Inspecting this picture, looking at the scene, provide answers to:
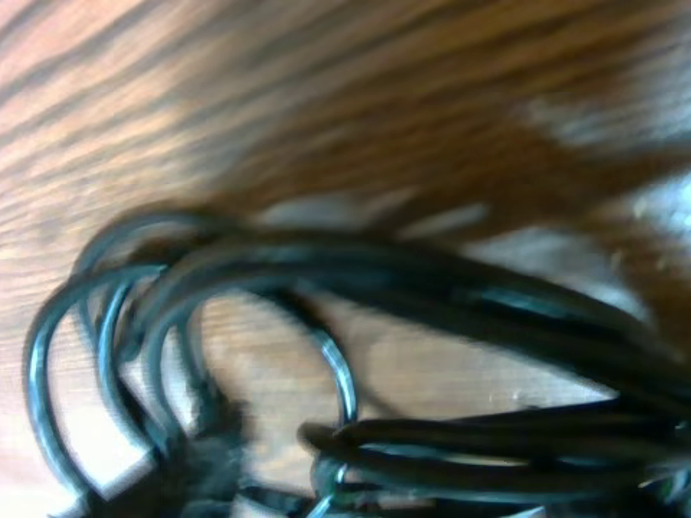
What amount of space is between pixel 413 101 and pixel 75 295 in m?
0.124

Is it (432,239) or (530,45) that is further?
(432,239)

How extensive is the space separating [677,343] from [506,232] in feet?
0.142

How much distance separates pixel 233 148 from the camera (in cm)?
9.0

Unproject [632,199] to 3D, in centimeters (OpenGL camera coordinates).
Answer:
(4.5, 0.9, -6.9)

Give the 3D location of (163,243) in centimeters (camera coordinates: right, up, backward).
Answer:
(-4.3, 0.4, -11.7)

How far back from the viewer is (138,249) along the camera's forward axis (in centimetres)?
12.2

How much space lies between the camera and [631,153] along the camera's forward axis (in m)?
0.064

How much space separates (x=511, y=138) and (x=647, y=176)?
2.1cm

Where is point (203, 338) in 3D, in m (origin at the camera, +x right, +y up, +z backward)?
(-0.041, -0.023, -0.142)

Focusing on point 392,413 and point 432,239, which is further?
point 392,413

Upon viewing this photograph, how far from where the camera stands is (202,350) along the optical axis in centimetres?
14.6

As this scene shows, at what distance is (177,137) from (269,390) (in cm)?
8.7

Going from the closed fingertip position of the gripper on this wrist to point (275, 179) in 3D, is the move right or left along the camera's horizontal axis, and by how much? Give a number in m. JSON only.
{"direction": "left", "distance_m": 0.022}

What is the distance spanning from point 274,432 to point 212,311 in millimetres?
59

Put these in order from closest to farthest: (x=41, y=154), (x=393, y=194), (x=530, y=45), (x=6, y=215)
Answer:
(x=530, y=45) → (x=393, y=194) → (x=41, y=154) → (x=6, y=215)

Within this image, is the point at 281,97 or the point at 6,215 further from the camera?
the point at 6,215

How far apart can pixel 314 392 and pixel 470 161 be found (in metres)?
0.093

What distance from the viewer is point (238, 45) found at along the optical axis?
0.243 feet

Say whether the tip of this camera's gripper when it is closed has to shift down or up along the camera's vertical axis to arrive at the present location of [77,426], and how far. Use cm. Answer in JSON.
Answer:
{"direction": "down", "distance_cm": 4.5}

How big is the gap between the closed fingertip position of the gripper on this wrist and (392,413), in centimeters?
4.5

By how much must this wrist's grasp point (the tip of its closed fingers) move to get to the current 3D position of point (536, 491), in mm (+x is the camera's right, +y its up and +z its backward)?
(24, -6, 17)

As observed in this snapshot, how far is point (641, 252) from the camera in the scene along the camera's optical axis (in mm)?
75

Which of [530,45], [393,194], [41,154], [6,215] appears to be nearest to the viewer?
[530,45]

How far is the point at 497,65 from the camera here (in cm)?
6.2

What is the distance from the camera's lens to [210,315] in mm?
133

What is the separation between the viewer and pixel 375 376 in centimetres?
12.8
